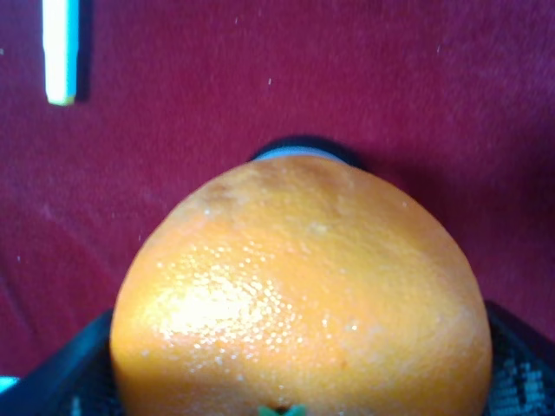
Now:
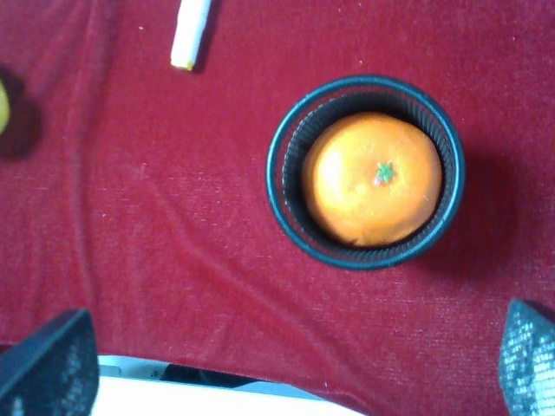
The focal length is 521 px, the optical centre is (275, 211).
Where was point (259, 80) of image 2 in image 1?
[157, 106]
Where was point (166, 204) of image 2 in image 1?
[83, 243]
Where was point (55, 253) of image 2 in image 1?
out of view
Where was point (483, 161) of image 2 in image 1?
[410, 183]
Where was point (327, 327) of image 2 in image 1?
hidden
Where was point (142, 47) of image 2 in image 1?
[9, 73]
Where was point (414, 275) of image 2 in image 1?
hidden
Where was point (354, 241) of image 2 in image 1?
hidden
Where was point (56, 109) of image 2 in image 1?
out of view
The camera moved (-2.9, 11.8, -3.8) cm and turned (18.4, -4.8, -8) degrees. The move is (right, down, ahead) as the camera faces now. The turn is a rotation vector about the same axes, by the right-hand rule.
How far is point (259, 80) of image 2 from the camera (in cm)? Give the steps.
Match in image 1: (157, 106)
Lens distortion: small
With the camera's turn undone = (157, 106) rotated by (-18.4, 4.8, 8) degrees = (208, 263)
Disparity in y = 263 - 80 = 183 px
Pixels from centre = 263 - 211 = 52 px
Depth = (focal length · move down - pixels from centre · move ahead) / disparity = (521 · 11.8 - 52 · (-3.8)) / 183 = (6147.8 - (-197.6)) / 183 = 6345.4 / 183 = 34.7 cm
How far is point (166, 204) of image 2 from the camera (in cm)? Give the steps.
Match in image 1: (83, 243)
Lens distortion: small
With the camera's turn undone = (83, 243) rotated by (-18.4, 4.8, 8) degrees = (106, 390)
Disparity in y = 390 - 204 = 186 px
Pixels from centre = 390 - 211 = 179 px
Depth = (focal length · move down - pixels from centre · move ahead) / disparity = (521 · 11.8 - 179 · (-3.8)) / 186 = (6147.8 - (-680.2)) / 186 = 6828 / 186 = 36.7 cm
